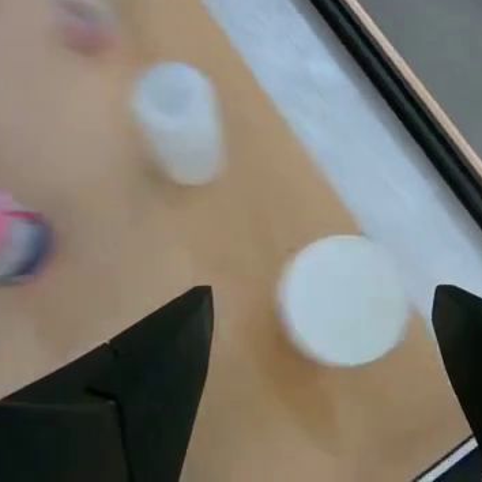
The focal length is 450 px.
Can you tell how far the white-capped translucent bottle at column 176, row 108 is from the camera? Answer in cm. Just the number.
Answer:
17.2
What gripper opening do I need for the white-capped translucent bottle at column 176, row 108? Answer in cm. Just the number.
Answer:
3.1
